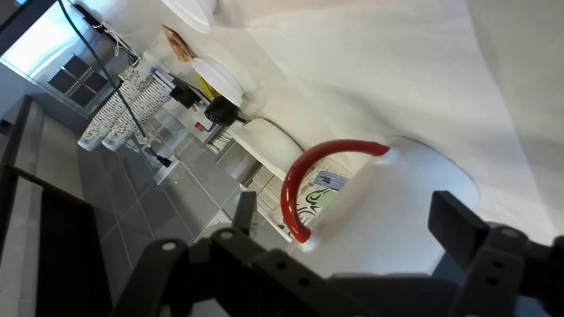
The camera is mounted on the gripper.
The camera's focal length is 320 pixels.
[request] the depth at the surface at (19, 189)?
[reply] 41.0 in.
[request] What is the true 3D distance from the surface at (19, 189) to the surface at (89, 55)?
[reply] 41.0 in.
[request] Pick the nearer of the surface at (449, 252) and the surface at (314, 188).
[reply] The surface at (449, 252).
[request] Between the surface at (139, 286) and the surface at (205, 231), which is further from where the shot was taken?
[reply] The surface at (205, 231).
